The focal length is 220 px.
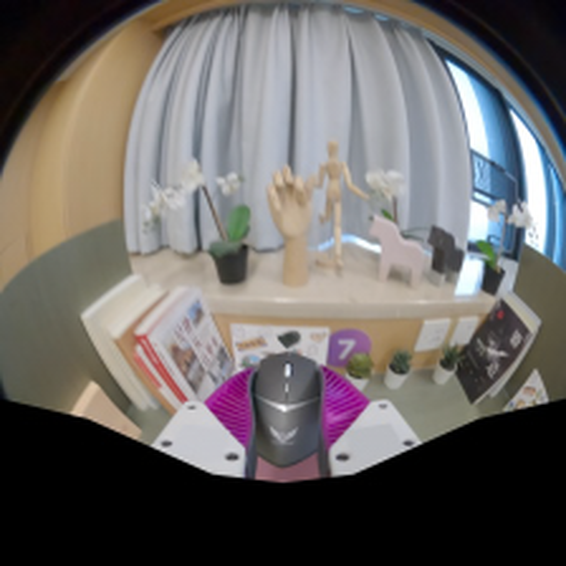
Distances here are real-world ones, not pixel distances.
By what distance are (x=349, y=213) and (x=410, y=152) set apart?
358 mm

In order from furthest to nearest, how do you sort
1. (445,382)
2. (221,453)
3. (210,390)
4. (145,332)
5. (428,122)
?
(428,122), (445,382), (210,390), (145,332), (221,453)

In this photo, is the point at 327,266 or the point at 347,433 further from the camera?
the point at 327,266

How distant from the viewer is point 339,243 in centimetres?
50.1

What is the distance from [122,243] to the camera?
390mm

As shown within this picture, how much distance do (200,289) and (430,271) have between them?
57.5 centimetres

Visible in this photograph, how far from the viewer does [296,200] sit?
16.32 inches

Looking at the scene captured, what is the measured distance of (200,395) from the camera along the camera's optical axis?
13.93 inches

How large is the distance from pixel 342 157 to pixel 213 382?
2.490 ft

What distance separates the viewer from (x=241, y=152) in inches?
27.68

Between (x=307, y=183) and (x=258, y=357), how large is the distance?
0.387 meters

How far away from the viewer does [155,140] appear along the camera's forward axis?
1.888ft

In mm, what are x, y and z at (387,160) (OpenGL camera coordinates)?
(365, 425, -623)

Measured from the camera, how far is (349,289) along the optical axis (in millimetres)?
473

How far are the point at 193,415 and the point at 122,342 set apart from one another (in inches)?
12.03

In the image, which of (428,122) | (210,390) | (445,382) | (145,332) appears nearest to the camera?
(145,332)

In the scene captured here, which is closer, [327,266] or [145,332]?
[145,332]

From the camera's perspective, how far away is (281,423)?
106mm

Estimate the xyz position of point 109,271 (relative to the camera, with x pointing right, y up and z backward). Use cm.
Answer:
(-36.2, 2.2, -35.4)

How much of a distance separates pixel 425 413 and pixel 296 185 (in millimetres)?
572

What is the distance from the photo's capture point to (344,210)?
780 mm

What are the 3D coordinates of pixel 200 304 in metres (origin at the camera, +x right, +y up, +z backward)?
(-0.168, -0.045, -0.428)

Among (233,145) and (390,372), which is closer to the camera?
(390,372)
